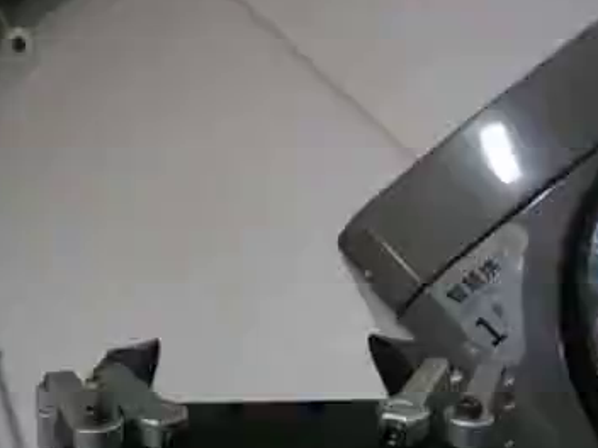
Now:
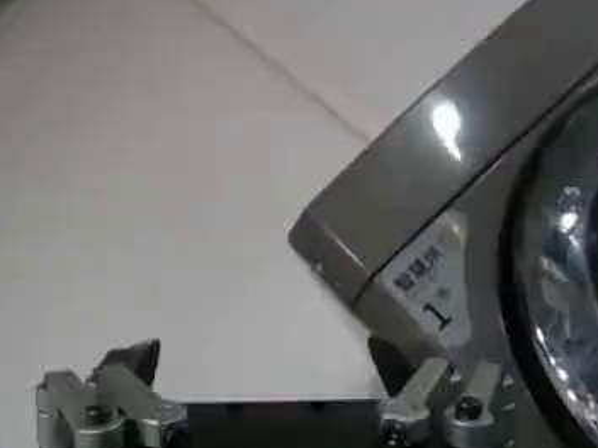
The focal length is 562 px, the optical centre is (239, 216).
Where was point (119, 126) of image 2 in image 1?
[165, 126]
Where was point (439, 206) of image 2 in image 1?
[496, 220]
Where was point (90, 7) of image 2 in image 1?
[145, 9]
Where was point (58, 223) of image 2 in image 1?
[98, 217]
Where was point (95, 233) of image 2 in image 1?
[134, 230]
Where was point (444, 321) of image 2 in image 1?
[498, 337]
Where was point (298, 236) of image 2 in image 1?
[347, 241]
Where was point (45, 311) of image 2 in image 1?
[78, 303]
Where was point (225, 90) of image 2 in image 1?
[272, 98]
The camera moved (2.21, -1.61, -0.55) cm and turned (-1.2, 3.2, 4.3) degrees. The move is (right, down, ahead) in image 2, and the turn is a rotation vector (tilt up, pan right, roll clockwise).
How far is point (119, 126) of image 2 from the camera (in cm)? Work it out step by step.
Match in image 1: (165, 126)
Lens distortion: small
Corrected for the turn = (165, 126) rotated by (1.2, -3.2, -4.3) degrees = (125, 120)
Shift in x = 125 - 119 = 6 px, too small to triangulate
Depth by eye: about 198.5 cm
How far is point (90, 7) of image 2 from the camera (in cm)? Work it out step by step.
Match in image 1: (145, 9)
Lens distortion: small
Corrected for the turn = (145, 9) rotated by (1.2, -3.2, -4.3) degrees = (95, 2)
Shift in x = 95 - 90 = 5 px, too small to triangulate
Depth by eye: about 240.4 cm
